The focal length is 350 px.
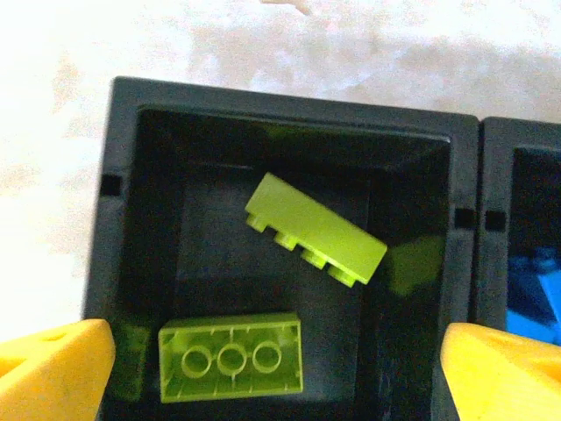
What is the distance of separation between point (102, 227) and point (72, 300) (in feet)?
0.331

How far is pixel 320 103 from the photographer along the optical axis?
0.111 meters

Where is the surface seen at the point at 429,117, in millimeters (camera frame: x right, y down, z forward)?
(51, -32, 113)

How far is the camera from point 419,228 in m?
0.129

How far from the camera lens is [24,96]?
18.4 cm

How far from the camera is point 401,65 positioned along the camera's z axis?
19.5cm

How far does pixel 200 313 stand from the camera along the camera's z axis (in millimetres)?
178

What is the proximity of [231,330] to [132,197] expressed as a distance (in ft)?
0.263

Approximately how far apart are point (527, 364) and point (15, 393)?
97 mm

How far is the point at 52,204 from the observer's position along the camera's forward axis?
0.182 meters

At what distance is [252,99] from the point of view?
11.0 centimetres

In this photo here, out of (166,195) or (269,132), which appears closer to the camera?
(269,132)

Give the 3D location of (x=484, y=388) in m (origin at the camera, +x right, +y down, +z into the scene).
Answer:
(0.047, 0.039, 0.076)

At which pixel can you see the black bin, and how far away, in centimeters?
(124, 220), 10.5 centimeters

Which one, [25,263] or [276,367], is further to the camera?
[25,263]

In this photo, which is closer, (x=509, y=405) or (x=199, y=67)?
(x=509, y=405)

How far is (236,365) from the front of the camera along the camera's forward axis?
15.7 cm

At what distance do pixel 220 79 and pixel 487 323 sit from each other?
16.7 centimetres
